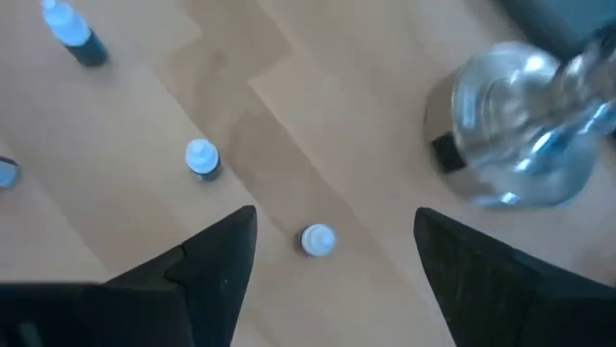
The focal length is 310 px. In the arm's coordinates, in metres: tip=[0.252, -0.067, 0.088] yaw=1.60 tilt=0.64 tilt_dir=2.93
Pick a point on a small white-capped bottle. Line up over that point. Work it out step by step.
Small white-capped bottle: pixel (318, 239)
Where the gripper would land: (303, 238)
Gap right in the picture: about 0.007 m
Gap up in the picture: about -0.001 m
Picture right, in the arm's axes = (cos(yaw), sin(yaw)) = (cos(1.60), sin(1.60)) = (-0.029, 1.000)
Picture up, in the arm's axes = (-sin(yaw), cos(yaw)) = (-1.000, -0.029)
Move = gap right * picture right + gap up * picture up = 0.007 * (-0.029, 1.000) + (-0.001) * (-1.000, -0.029) = (0.001, 0.007) m
Target = tip + move = (0.252, -0.067) + (0.001, 0.007) = (0.253, -0.060) m
Length of the move = sqrt(0.001^2 + 0.007^2) = 0.007 m
Already lined up (within 0.02 m)? 0.007 < 0.02, so yes
